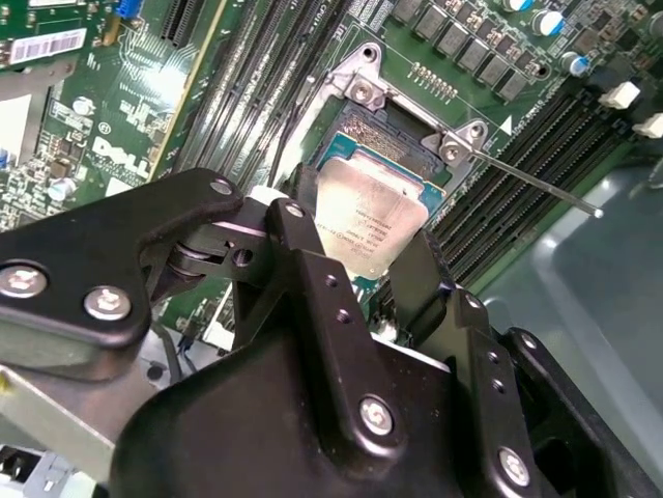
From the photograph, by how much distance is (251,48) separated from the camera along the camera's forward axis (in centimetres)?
16.0

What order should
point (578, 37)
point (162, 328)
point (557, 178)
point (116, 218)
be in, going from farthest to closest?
1. point (162, 328)
2. point (557, 178)
3. point (578, 37)
4. point (116, 218)

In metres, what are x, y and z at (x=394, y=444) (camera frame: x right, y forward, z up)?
(0.010, 0.062, -0.030)

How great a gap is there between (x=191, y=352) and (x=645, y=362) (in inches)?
8.92

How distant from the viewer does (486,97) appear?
0.17m

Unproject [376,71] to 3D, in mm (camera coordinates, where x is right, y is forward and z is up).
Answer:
(19, 163, 70)

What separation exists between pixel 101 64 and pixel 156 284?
0.398ft

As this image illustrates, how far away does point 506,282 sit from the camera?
0.21m

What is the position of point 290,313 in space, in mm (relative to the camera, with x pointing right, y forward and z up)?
(-8, 88, -15)

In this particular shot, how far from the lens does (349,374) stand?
6.9 cm

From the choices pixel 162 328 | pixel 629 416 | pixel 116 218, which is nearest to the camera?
pixel 116 218

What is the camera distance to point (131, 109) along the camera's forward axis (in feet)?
0.58

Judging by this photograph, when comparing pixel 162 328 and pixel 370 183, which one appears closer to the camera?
pixel 370 183

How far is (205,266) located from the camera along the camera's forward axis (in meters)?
0.10

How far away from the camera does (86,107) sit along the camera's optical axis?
175 millimetres

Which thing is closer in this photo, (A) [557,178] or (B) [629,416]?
(B) [629,416]

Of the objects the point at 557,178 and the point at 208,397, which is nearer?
the point at 208,397

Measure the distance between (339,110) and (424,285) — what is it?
0.273 ft

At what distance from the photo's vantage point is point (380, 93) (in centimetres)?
16.7

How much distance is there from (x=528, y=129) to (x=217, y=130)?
0.439ft

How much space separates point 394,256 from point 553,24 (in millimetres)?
101

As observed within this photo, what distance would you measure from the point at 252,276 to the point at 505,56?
130 mm

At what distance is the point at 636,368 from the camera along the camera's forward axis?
137mm
